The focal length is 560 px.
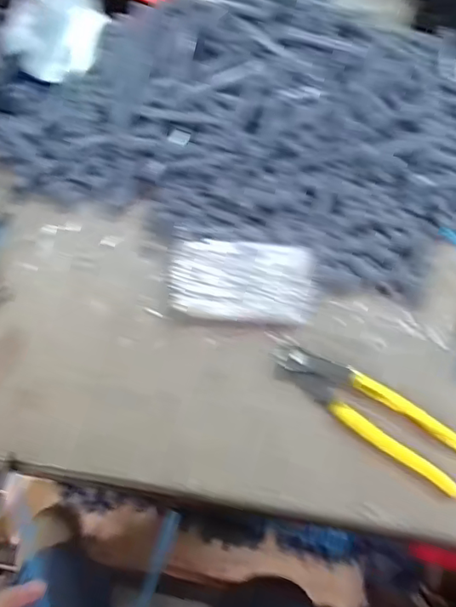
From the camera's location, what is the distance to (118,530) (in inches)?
36.62

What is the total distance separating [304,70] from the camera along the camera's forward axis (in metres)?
0.59

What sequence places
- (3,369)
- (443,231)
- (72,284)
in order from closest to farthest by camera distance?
(3,369) < (72,284) < (443,231)

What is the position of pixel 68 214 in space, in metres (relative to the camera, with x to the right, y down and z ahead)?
(-0.163, -0.089, 0.552)

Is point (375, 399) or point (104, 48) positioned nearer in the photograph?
point (375, 399)

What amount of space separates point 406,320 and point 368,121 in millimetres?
216

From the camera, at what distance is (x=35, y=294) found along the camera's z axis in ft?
1.66

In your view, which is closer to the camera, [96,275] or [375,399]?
[375,399]

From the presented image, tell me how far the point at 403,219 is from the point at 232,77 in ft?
0.73

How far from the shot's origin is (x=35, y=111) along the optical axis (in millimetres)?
587

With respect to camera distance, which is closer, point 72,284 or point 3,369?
point 3,369

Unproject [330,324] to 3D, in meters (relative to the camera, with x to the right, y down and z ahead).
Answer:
(0.089, 0.020, 0.515)

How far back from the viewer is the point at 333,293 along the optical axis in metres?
0.53

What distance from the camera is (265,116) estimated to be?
0.57 m

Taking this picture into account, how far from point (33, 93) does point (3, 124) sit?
0.05 meters

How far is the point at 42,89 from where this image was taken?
60.2 centimetres

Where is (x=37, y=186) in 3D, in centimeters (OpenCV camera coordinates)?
(-19.5, -11.9, 55.5)

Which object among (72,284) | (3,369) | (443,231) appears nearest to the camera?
(3,369)

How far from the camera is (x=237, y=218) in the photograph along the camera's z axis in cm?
55.9

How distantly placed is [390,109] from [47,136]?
354 mm

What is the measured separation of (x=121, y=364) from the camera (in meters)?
0.49

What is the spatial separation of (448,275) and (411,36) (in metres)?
0.33

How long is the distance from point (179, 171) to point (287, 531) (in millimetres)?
609
